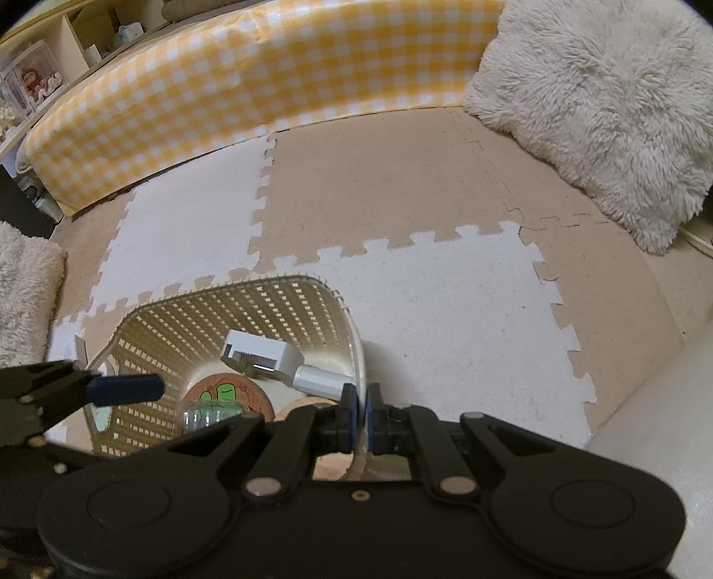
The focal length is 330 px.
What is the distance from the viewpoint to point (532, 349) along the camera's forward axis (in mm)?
249

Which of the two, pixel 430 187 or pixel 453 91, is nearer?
pixel 430 187

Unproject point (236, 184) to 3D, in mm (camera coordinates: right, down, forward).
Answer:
(-180, -175, 422)

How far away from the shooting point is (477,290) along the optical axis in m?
0.283

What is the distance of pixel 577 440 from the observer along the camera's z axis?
20.4 centimetres

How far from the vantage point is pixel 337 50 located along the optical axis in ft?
1.163

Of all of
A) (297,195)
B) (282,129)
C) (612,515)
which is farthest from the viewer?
(282,129)

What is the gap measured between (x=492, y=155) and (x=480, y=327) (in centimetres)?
25.2

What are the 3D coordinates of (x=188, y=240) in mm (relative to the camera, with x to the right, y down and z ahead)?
(-227, -88, 381)

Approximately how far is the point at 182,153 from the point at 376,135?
13.36 inches

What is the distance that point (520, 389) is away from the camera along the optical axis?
23.4 centimetres

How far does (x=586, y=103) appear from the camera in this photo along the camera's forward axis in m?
0.243

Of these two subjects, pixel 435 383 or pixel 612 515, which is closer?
pixel 612 515

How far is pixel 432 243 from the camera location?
0.315m

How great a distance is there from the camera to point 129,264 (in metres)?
0.383

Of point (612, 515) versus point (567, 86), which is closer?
point (612, 515)

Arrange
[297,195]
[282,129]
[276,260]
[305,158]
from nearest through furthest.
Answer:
[276,260] → [297,195] → [305,158] → [282,129]

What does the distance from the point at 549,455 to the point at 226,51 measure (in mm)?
516

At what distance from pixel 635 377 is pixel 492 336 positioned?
146mm

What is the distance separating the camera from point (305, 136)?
17.94 inches

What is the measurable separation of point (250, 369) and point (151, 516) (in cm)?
22.1

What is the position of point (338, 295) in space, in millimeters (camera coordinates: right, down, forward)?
(-15, -7, 186)

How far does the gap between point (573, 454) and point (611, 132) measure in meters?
0.349
